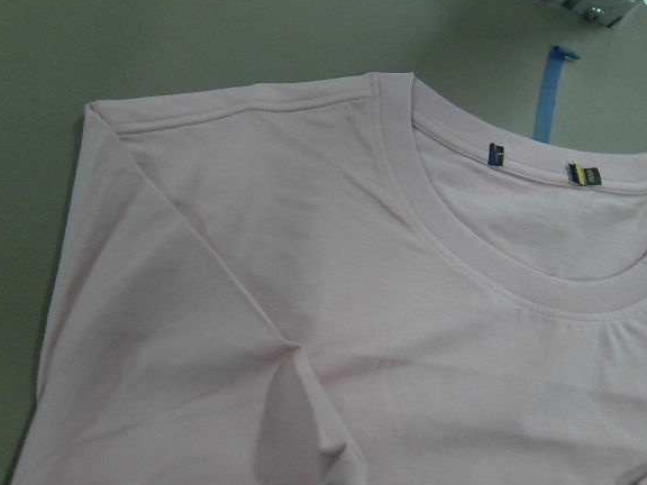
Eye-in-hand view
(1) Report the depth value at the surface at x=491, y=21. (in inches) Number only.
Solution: 11.7
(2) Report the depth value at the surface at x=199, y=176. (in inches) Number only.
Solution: 9.1
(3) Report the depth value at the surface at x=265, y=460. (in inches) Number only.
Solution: 8.0
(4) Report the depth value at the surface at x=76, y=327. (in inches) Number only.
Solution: 7.9
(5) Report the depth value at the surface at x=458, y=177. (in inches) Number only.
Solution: 10.4
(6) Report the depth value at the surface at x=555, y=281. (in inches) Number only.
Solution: 10.2
